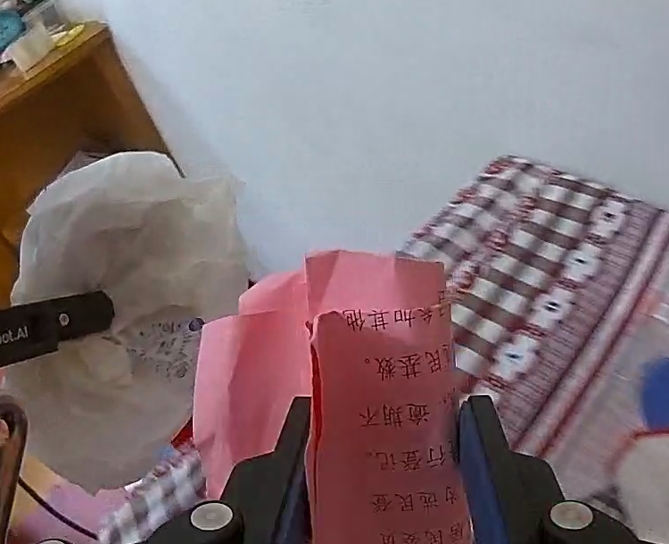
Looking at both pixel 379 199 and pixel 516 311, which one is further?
pixel 379 199

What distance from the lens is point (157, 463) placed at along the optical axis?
238 mm

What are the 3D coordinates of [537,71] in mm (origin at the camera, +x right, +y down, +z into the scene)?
(129, -131, 324)

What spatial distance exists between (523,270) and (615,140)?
106 millimetres

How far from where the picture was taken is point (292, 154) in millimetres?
682

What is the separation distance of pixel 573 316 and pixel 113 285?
0.789 feet

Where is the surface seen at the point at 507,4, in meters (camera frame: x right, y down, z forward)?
(0.104, -0.169, 0.304)

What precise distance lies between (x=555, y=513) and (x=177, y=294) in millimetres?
208

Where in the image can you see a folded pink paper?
(385,414)

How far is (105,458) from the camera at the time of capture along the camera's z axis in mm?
229

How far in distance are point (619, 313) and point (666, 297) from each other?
0.03m

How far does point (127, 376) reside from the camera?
0.24 meters

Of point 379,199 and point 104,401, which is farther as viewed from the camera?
point 379,199

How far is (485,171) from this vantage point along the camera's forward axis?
389 millimetres

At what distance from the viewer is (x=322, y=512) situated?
10.4 cm

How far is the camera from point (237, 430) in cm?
12.4

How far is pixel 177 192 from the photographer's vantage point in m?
0.26
